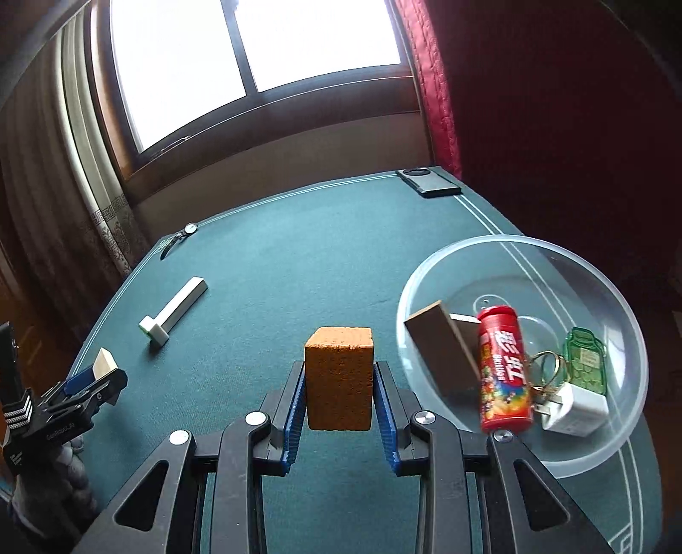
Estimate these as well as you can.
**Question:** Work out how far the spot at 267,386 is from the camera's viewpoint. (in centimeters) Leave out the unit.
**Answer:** 20.1

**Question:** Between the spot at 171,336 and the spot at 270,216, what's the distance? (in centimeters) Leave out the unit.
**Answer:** 28.8

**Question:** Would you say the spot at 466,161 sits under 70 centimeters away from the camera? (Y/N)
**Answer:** Y

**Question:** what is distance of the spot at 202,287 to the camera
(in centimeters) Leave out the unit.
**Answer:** 32.1

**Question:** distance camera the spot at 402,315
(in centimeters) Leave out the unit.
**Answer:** 18.4

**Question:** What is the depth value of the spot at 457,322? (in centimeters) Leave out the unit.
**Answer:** 15.9

